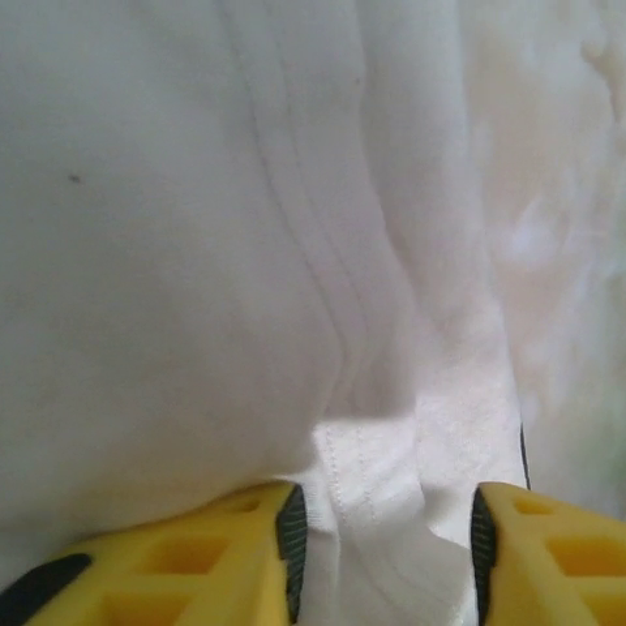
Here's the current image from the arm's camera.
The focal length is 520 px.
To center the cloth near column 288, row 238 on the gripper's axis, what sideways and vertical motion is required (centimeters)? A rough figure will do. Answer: 2 cm left, 5 cm up
